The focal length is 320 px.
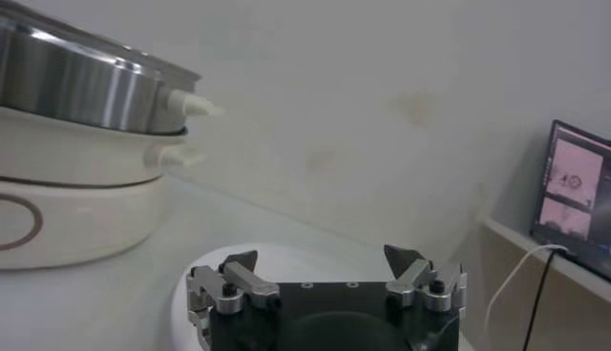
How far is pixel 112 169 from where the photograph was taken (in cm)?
30.1

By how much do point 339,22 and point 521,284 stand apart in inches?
23.98

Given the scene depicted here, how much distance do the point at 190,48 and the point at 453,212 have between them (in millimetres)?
686

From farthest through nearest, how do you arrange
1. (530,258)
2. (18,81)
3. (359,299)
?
(530,258) > (18,81) > (359,299)

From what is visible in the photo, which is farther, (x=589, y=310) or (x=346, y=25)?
(x=346, y=25)

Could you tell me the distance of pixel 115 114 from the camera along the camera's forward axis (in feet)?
0.942

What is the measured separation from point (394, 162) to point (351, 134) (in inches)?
4.54

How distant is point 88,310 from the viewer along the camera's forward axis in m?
0.275

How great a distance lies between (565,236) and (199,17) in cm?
87.3

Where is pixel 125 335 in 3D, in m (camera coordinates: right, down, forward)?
(-0.155, 0.131, 0.265)

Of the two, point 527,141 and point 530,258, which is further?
point 527,141

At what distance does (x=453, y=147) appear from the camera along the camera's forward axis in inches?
27.62

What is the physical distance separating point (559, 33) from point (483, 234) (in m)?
0.464

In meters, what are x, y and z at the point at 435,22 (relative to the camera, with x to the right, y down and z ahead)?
(0.269, -0.334, 0.655)

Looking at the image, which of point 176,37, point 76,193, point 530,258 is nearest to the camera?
point 76,193

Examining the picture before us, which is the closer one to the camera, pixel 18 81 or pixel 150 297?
pixel 18 81

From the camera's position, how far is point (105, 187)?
30.8cm

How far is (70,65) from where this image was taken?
0.253 m

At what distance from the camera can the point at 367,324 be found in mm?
130

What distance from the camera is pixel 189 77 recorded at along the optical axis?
35.1cm

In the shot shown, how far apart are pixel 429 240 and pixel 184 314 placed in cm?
60.2

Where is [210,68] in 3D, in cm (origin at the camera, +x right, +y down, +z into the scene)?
(-20.6, -23.9, 66.2)

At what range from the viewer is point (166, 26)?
643 mm
